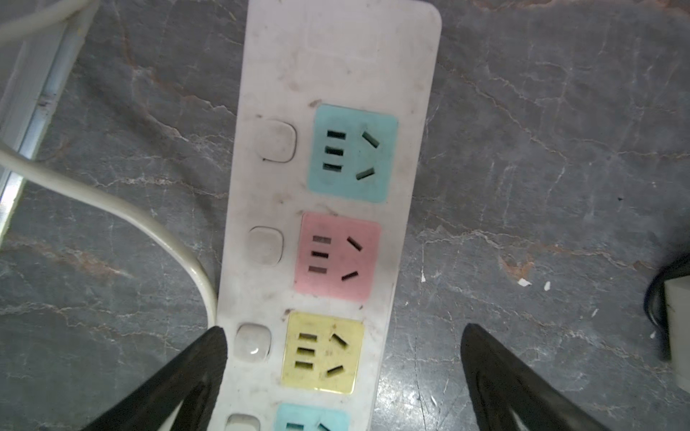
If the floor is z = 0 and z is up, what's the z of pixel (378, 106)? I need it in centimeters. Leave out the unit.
2.7
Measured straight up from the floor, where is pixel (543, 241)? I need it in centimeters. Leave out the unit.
0.0
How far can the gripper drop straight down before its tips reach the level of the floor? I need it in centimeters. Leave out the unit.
4.4
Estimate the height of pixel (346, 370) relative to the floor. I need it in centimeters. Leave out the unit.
2.7
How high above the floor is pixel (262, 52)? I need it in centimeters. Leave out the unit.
2.8
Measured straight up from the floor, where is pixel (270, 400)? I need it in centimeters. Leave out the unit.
2.7
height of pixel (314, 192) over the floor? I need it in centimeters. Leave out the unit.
2.7
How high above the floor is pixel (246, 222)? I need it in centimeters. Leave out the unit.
2.8
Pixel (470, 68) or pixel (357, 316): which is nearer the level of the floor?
pixel (470, 68)
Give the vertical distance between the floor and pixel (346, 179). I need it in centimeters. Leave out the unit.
2.7
